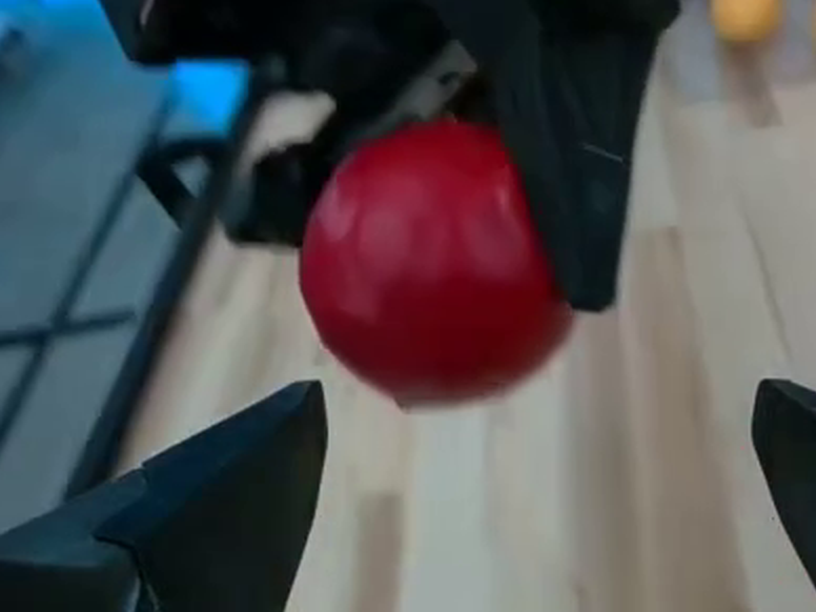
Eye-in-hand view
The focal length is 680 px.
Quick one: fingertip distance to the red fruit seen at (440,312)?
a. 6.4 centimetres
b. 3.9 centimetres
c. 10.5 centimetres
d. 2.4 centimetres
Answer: b. 3.9 centimetres
